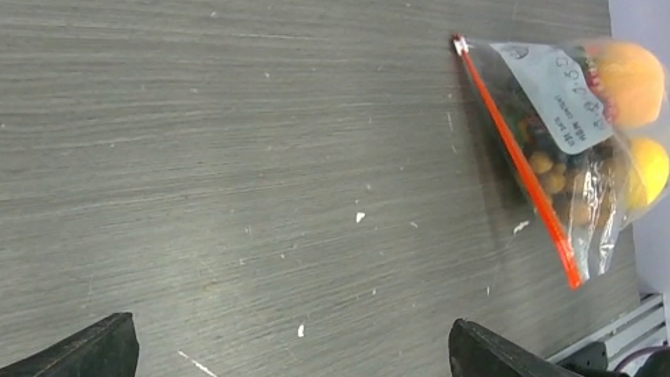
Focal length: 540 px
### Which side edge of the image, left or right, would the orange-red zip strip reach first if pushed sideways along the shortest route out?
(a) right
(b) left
(a)

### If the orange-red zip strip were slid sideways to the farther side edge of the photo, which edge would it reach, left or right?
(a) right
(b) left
(b)

